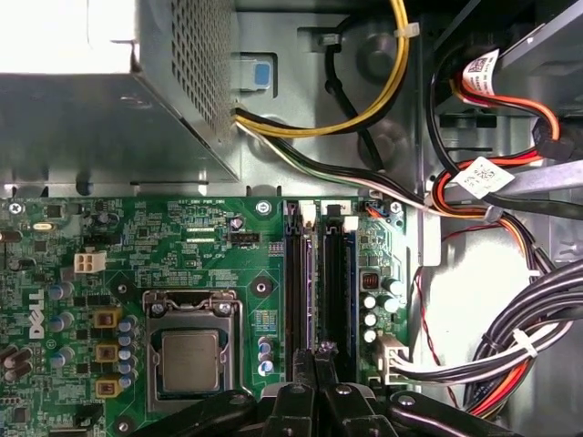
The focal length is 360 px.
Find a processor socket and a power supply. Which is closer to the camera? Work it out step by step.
Processor socket: pixel (189, 358), depth ≈ 19.0 cm
Power supply: pixel (110, 101), depth ≈ 6.8 cm
Depths: 6.8 < 19.0
Closer: power supply
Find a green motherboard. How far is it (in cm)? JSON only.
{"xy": [229, 274], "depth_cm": 19.7}
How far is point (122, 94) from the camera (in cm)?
6.4
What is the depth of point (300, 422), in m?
0.077
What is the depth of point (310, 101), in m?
0.209
